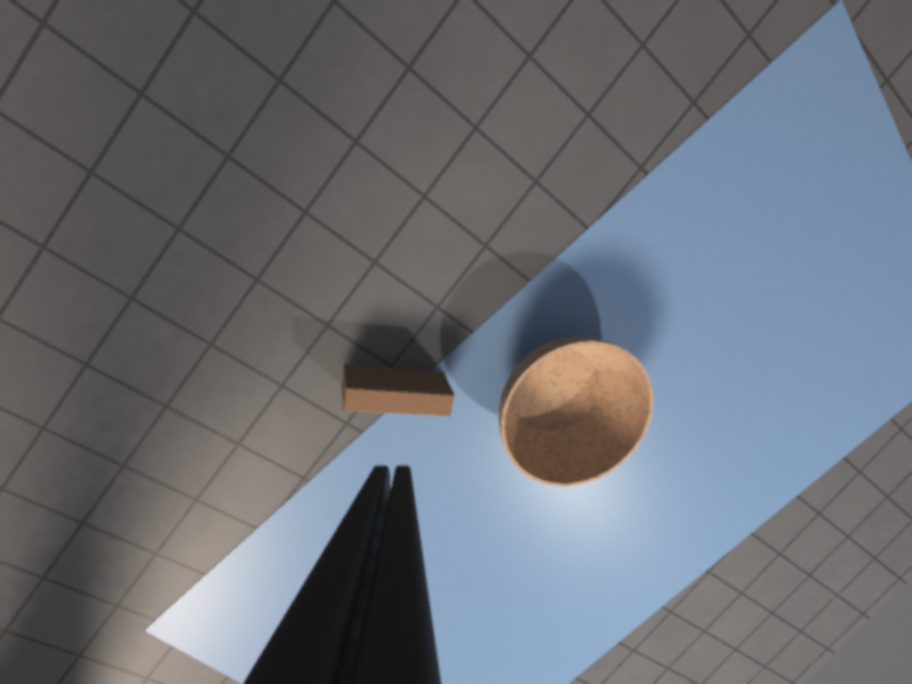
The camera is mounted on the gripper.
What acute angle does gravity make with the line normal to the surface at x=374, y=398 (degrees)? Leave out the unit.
1
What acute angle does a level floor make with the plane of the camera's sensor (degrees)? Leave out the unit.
24
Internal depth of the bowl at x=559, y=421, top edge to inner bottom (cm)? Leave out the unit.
3.5
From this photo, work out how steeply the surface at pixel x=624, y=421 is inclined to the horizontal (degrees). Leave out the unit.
70
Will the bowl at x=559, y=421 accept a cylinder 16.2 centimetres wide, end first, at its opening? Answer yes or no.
no
